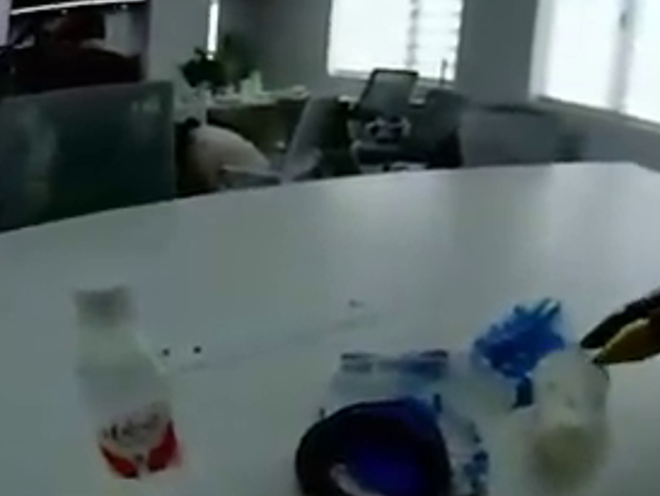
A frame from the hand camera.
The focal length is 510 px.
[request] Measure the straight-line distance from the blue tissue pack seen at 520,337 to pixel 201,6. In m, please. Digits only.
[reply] 5.89
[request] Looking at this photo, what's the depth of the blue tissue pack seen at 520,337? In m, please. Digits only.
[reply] 0.48
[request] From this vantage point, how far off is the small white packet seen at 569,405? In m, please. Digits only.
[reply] 0.35
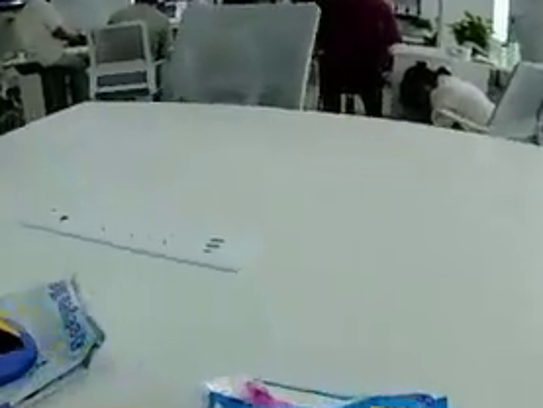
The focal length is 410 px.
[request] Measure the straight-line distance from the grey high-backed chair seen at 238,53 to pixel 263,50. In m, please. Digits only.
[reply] 0.08
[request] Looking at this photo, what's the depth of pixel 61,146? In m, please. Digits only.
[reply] 0.75
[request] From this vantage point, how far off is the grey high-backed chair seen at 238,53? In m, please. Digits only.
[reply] 1.11
